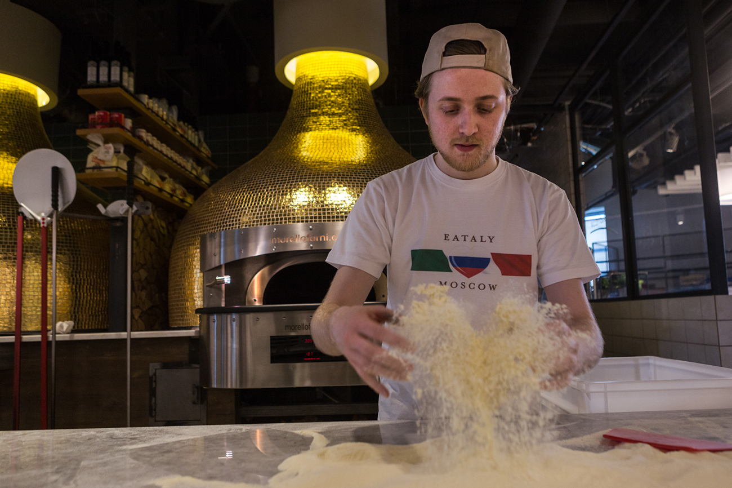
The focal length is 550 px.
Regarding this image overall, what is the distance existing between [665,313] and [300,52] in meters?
2.19

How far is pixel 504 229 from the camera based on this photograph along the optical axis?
106 centimetres

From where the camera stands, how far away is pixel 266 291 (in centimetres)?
237

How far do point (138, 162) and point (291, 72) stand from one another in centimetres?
88

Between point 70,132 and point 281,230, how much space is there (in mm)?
2587

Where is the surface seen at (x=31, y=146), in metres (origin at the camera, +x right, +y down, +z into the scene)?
(-1.79, -0.52, 2.94)

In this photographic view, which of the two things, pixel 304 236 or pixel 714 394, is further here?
pixel 304 236

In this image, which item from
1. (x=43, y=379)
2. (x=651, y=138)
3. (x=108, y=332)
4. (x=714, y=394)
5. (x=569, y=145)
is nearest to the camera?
(x=714, y=394)

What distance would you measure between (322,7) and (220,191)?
97 cm

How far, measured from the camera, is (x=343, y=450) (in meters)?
0.74

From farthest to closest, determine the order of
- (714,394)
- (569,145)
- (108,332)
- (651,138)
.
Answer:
(569,145) > (651,138) > (108,332) > (714,394)

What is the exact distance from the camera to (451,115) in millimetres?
1014

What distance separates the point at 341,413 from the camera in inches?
82.6

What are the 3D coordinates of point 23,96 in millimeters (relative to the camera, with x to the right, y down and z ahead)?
(-1853, -799, 2971)

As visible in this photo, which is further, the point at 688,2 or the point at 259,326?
the point at 688,2

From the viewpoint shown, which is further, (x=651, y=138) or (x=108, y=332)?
(x=651, y=138)

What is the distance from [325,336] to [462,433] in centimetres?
26

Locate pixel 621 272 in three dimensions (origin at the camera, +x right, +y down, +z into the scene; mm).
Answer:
(1774, 197, 3809)

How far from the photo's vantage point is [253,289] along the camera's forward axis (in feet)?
7.52

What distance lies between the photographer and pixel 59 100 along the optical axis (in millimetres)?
3715

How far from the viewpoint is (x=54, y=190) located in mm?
2156

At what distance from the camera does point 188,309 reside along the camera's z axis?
8.14 feet

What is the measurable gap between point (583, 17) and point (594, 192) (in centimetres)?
145
